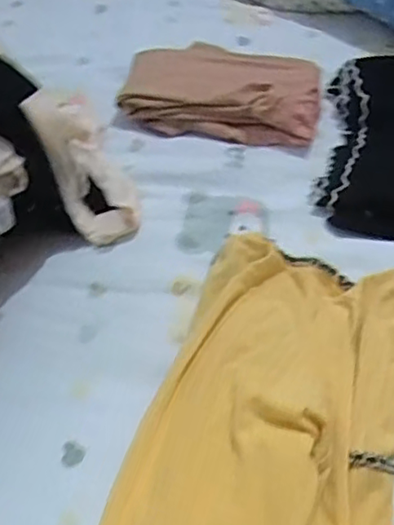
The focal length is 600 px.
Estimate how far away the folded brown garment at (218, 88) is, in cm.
74.5
